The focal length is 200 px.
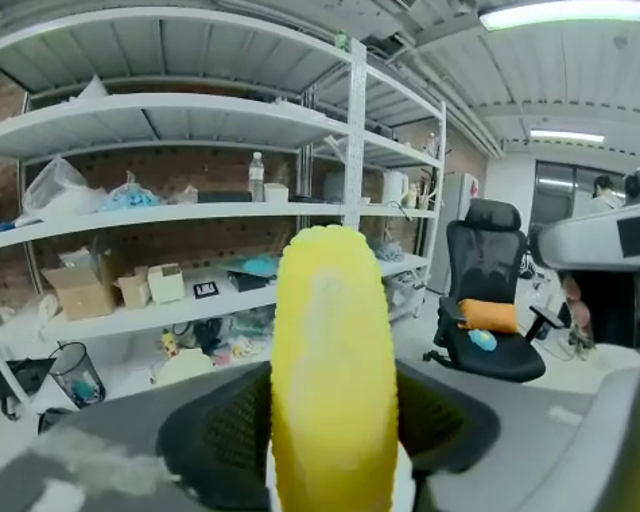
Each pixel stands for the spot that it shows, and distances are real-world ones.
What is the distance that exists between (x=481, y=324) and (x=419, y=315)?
3.377ft

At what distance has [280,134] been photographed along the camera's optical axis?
103.5 cm

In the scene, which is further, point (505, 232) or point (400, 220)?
point (400, 220)

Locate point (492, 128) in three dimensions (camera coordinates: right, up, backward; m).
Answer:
(2.926, 2.200, -2.507)

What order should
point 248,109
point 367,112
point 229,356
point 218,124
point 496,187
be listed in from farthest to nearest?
point 496,187 > point 367,112 > point 229,356 > point 218,124 > point 248,109

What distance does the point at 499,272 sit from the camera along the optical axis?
3.055 feet

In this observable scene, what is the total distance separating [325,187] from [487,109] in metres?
2.897

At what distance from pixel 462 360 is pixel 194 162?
177.9 centimetres

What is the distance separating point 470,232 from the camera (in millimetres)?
1004

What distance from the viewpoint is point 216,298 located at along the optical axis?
2.801 ft

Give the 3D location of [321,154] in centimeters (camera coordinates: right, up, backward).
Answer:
(0.8, 77.5, -145.7)

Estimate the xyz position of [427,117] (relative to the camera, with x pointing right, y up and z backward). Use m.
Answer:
(0.865, 1.125, -1.351)

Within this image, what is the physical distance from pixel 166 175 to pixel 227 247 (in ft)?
2.000

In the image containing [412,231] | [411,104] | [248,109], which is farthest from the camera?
[412,231]

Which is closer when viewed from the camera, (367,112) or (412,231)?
(367,112)

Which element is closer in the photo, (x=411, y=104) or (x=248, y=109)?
(x=248, y=109)

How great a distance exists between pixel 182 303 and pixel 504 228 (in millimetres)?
1709

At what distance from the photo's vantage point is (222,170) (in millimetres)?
1210

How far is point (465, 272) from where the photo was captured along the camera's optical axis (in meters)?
0.982

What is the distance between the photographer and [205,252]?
128.5 centimetres

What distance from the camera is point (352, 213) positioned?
106.0 cm

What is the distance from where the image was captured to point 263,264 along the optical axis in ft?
3.290

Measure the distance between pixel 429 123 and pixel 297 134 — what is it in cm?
210.8
